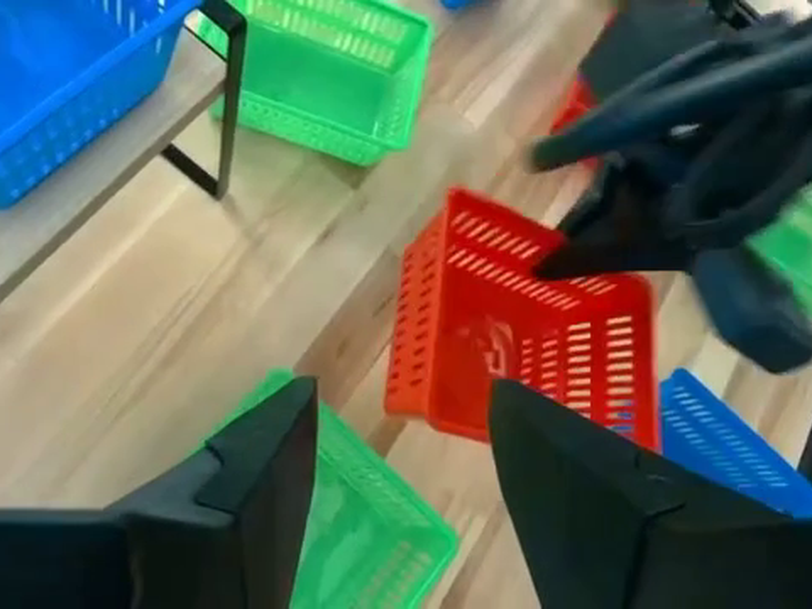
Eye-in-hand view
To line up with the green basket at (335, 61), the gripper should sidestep left.
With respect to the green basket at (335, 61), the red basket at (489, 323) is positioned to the right in the frame.
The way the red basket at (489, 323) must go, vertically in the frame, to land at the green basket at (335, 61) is up.
